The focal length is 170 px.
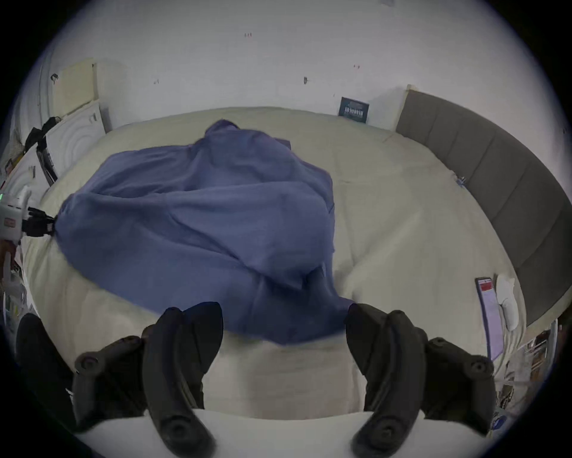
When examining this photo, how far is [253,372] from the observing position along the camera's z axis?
0.326 feet

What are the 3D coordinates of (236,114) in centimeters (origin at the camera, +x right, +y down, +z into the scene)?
(-21.4, -49.0, 59.8)

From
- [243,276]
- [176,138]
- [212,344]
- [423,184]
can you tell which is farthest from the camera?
[176,138]

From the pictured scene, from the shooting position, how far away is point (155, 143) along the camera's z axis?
35.9 cm

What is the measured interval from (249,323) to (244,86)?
3.556ft

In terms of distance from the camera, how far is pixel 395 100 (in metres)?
0.680

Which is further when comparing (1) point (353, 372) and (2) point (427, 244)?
(2) point (427, 244)

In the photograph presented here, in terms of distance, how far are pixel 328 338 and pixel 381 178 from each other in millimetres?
299

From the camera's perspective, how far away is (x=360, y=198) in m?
0.248

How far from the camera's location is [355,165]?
31.8cm

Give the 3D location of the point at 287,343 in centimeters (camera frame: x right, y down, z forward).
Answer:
(0.1, 10.9, 13.8)

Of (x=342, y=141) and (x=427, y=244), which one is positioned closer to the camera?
(x=427, y=244)

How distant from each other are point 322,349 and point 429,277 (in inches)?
6.49

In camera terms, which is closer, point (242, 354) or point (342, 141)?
point (242, 354)

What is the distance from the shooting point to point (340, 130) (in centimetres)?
51.5

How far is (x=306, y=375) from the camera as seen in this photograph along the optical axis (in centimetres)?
10.0

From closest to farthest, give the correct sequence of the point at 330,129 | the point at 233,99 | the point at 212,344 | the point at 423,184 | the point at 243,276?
the point at 212,344, the point at 243,276, the point at 423,184, the point at 330,129, the point at 233,99

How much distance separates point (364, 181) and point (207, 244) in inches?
10.97

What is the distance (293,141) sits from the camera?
376mm

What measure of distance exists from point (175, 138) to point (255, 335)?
52.3 centimetres

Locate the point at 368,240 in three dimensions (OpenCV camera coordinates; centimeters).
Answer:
(10.2, 1.4, 19.5)

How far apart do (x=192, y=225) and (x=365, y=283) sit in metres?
0.219

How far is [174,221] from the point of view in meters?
0.204
